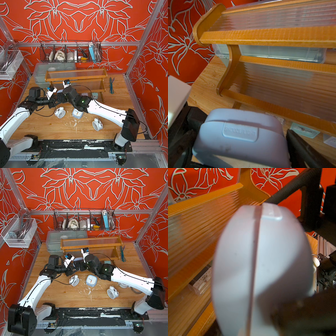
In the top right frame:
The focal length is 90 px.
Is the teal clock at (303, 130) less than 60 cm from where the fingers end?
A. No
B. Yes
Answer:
B.
